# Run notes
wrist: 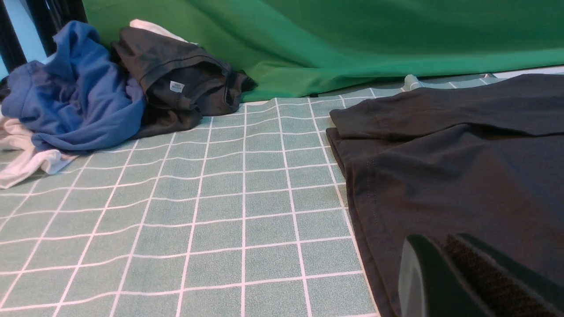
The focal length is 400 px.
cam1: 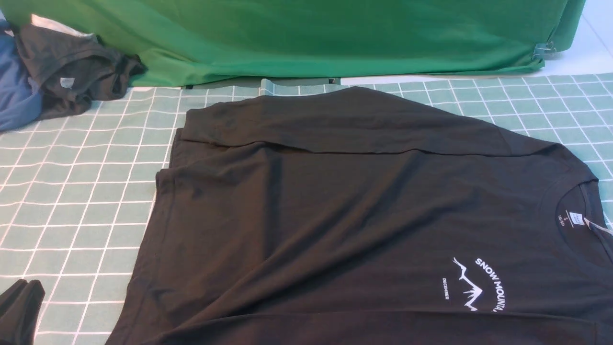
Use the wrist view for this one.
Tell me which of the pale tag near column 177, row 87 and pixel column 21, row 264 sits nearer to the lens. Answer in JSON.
{"result": "pixel column 21, row 264"}

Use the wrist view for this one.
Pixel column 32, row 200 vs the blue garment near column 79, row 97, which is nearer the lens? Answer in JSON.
{"result": "pixel column 32, row 200"}

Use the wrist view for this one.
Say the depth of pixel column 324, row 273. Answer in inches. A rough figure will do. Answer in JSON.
{"result_in": 12}

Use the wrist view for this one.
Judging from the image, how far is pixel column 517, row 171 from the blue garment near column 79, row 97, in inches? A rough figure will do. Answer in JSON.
{"result_in": 21}

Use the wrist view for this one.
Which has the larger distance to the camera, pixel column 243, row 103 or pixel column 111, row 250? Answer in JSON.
{"result": "pixel column 243, row 103"}

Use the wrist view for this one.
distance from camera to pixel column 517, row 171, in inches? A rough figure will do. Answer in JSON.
{"result_in": 15}

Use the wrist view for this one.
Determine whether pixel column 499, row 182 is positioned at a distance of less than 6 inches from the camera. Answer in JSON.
{"result": false}

